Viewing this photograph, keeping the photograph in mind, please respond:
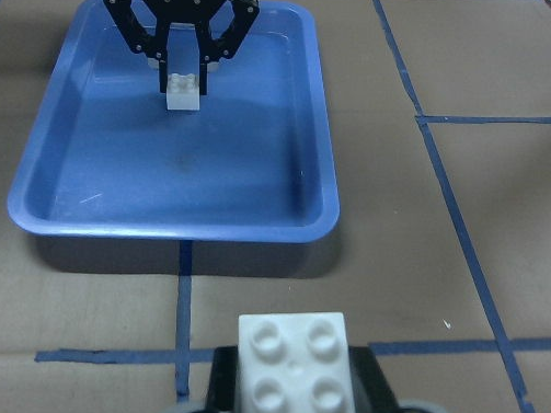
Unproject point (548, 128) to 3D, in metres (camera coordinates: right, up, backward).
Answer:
(0.289, 0.083, -0.543)

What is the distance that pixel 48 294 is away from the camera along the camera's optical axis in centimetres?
38.2

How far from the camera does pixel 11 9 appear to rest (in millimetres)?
602

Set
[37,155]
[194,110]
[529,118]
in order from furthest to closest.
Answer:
[529,118]
[194,110]
[37,155]

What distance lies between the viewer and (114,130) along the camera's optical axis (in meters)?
0.491

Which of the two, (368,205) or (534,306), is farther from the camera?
(368,205)

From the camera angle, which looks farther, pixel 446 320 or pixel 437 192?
pixel 437 192

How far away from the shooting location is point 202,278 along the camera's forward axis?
40.1 cm

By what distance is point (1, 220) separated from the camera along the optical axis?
0.418m

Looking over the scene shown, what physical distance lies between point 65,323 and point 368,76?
0.407 metres

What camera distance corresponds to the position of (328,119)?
52.6cm

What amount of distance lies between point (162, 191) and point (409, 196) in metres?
0.225

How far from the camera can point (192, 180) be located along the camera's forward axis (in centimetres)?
46.1

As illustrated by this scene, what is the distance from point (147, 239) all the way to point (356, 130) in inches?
9.41

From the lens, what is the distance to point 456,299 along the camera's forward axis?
409 mm

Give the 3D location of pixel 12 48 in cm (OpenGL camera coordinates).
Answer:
(-29.6, 17.8, -55.6)

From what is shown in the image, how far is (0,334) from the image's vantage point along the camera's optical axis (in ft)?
1.180

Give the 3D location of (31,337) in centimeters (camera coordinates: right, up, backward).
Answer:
(-17.5, -9.4, -36.1)

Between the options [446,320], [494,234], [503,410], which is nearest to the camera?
[503,410]

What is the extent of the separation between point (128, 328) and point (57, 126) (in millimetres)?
206

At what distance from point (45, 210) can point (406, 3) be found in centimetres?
52.8

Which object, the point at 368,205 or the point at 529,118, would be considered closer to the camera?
the point at 368,205

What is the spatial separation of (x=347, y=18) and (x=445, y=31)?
12.4 centimetres
